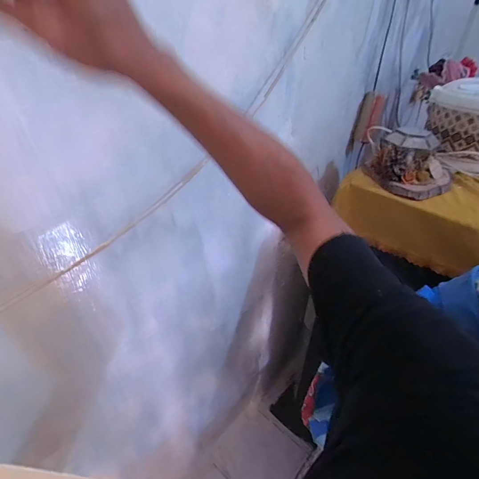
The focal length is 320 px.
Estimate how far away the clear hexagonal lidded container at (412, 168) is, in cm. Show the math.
Endpoints: (363, 170), (449, 171)
Actual span ≈ 18.6 cm
Span in the image = sqrt((449 - 363)^2 + (171 - 170)^2) = 86 px
Depth = focal length * actual span / span in the image = 320 * 18.6 / 86 = 69.2 cm
